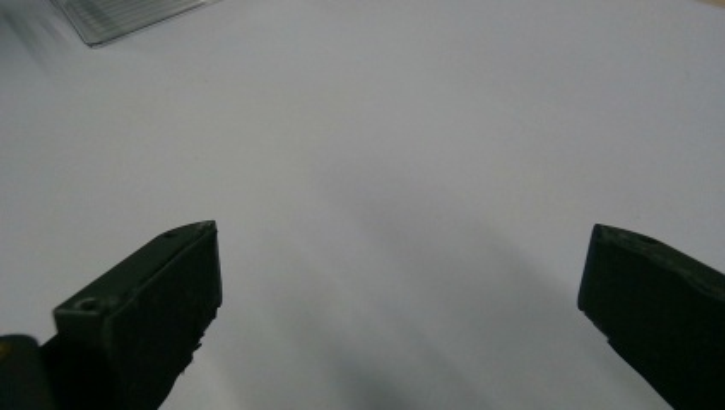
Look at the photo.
Q: In this picture, how far from the camera is the spot at pixel x=182, y=200, in centimeters? Digits only.
A: 18.9
Q: In this picture, how far from the camera is the spot at pixel x=28, y=258, in centimeters? Digits only.
A: 17.3
Q: In this picture, how far from the camera is the spot at pixel x=455, y=250, in centimeters? Digits only.
A: 16.4
